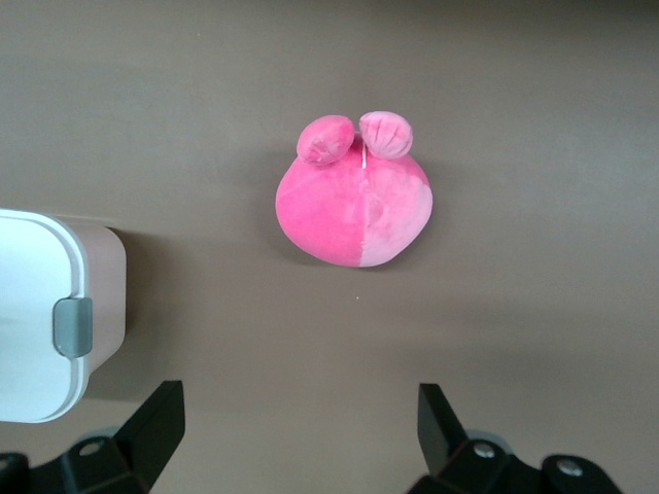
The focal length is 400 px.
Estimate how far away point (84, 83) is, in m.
0.546
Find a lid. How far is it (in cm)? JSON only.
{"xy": [44, 303], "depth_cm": 42.2}
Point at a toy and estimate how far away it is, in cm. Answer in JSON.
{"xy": [353, 203], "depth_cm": 42.3}
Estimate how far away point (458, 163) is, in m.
0.550
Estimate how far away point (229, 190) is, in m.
0.560
